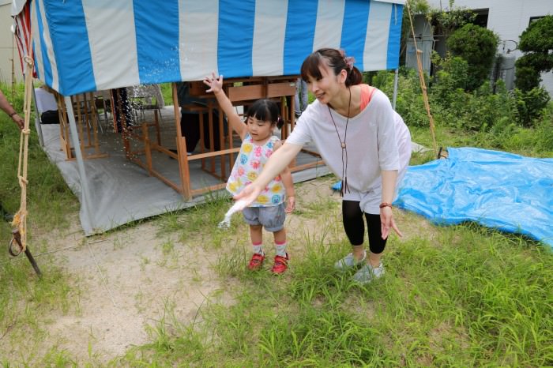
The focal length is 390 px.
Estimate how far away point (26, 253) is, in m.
2.471
